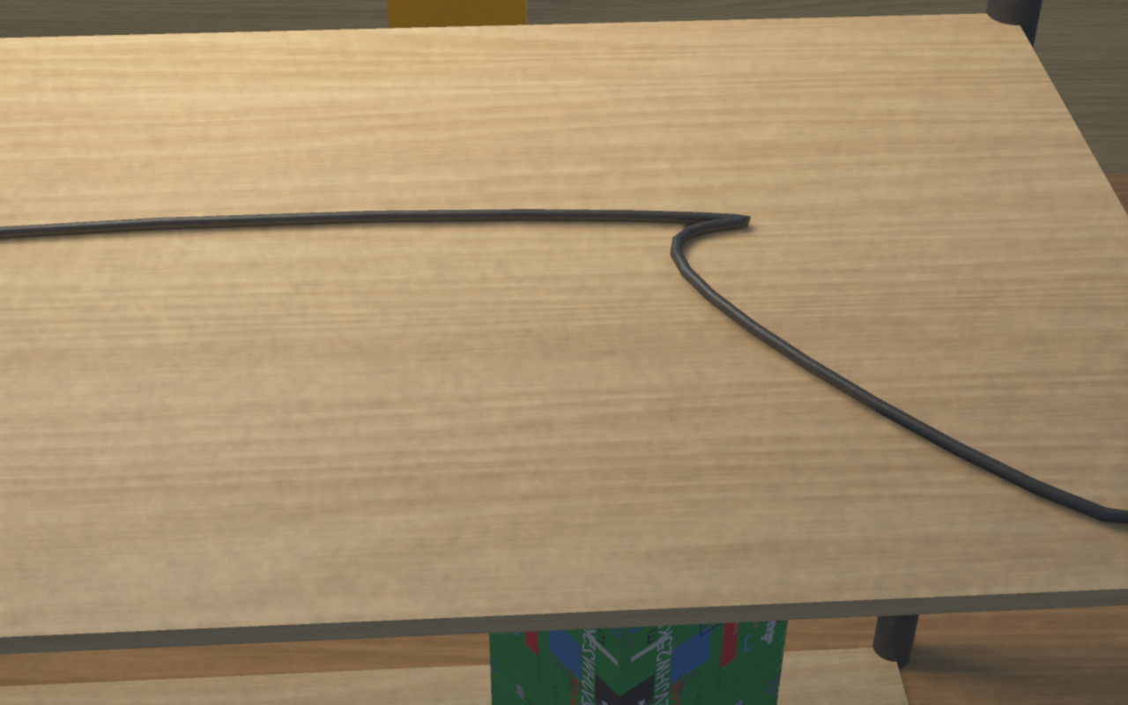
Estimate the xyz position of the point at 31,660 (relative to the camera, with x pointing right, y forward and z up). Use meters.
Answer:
(-0.225, 0.715, -0.130)

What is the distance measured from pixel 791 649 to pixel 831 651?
17 mm

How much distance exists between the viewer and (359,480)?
0.363m

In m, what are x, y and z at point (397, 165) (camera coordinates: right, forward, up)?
(-0.045, 0.460, 0.051)

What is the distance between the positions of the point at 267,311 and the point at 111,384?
4.2 cm

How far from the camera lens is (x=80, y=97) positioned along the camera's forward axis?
1.599 ft

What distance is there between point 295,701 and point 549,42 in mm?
314

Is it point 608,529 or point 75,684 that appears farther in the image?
point 75,684

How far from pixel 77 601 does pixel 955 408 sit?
194mm

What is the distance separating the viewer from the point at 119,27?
2689mm

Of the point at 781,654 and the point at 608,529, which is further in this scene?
the point at 781,654

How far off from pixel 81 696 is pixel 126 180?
1.032ft

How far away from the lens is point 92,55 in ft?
1.662

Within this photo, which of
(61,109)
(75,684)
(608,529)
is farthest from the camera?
(75,684)

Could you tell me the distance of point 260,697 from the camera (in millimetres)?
694

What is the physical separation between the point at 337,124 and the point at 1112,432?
0.741ft

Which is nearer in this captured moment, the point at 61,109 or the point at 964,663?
the point at 61,109

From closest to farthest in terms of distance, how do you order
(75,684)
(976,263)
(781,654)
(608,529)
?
(608,529)
(976,263)
(781,654)
(75,684)

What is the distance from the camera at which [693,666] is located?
1.795 feet

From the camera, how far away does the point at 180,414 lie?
0.380m

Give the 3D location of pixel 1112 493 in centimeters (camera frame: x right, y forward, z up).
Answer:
(11.7, 36.2, -3.0)

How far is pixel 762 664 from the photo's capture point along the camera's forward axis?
577mm

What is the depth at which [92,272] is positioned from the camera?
42.1cm
